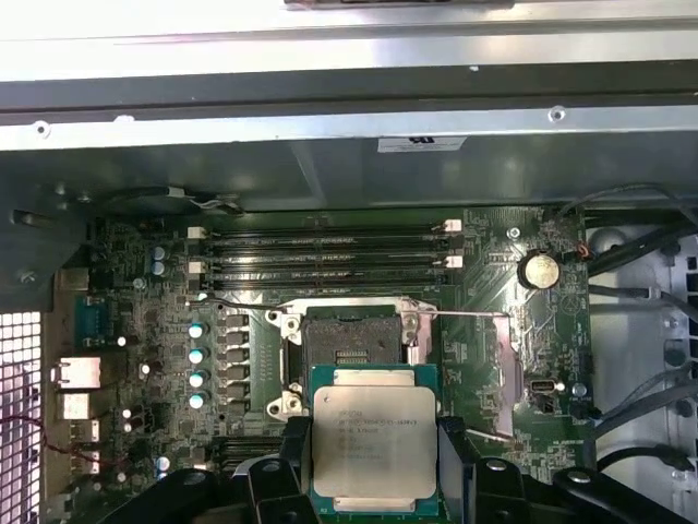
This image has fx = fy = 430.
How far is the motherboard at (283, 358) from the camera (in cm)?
24.5
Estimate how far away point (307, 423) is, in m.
0.149
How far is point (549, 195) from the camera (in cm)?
23.6
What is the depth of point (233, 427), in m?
0.258
